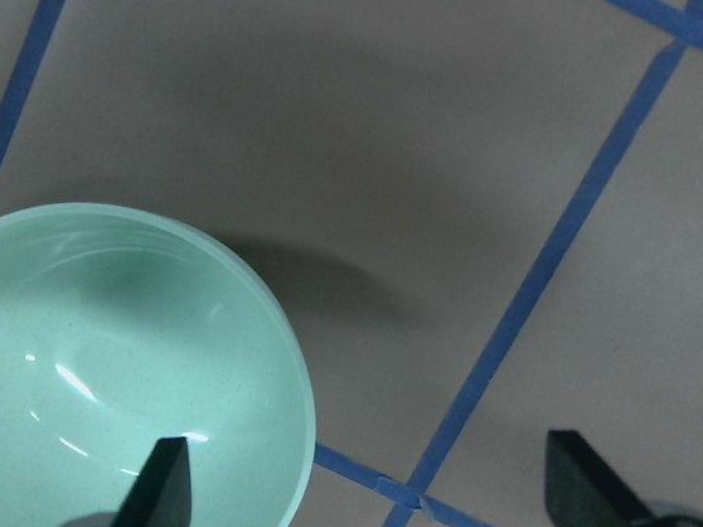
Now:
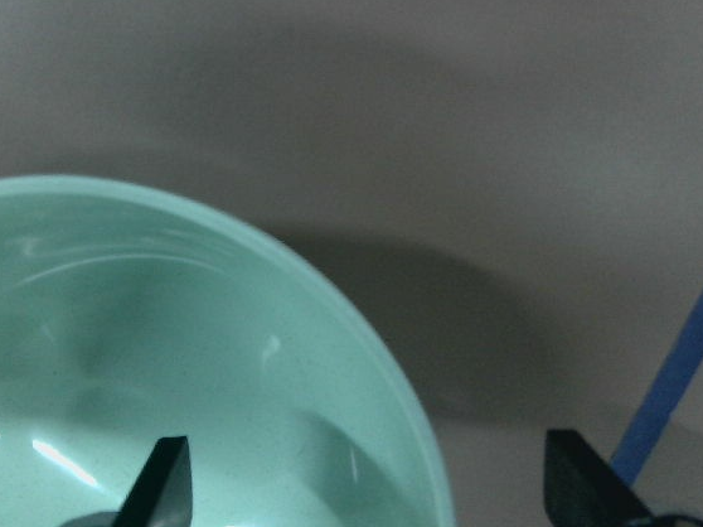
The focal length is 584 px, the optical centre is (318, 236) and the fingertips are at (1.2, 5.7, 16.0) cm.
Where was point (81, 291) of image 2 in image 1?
[91, 271]
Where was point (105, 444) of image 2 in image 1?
[103, 375]
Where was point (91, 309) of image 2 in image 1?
[97, 282]
